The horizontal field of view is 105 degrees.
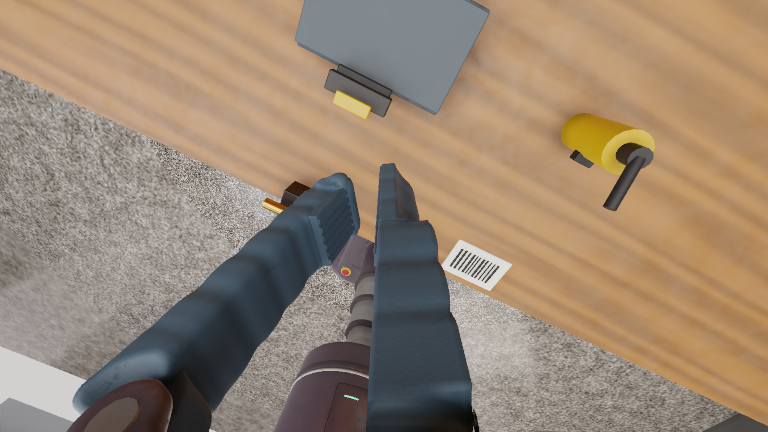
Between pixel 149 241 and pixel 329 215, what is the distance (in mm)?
2120

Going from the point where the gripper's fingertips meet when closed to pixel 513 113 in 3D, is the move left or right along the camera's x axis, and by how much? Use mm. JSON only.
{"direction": "right", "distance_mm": 207}

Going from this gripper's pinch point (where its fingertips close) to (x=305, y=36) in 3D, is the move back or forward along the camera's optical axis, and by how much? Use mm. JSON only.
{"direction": "forward", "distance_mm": 209}

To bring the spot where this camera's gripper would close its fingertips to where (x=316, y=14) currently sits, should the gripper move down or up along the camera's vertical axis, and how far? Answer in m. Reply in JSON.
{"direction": "up", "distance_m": 0.245}

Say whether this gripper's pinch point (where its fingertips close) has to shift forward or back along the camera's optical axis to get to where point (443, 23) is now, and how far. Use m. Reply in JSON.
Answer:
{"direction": "forward", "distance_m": 0.180}

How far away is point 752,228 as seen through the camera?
1.654 feet

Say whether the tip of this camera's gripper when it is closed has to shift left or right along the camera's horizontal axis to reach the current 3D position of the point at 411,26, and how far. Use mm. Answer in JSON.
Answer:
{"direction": "right", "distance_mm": 36}

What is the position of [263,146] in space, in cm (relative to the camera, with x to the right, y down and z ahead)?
(-22.6, -13.0, 56.0)

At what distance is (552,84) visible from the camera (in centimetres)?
45.0

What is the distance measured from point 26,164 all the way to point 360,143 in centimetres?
222.0

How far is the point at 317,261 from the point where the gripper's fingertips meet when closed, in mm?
66

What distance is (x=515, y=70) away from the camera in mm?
449

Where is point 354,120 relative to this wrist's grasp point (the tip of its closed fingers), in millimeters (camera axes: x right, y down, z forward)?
(-50, -148, 322)

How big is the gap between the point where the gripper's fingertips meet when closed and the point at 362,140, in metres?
0.358

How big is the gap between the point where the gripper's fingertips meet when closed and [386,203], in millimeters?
56

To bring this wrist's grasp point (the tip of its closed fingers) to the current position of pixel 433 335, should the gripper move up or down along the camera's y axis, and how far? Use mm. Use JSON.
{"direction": "down", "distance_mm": 46}

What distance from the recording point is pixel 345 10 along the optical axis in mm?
381

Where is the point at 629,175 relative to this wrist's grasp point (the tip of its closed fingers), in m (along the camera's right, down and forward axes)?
(0.278, -0.029, 0.144)

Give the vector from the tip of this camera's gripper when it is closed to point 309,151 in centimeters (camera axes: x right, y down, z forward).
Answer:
(-13.6, -10.2, 35.9)

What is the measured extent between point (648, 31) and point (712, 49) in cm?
9.0
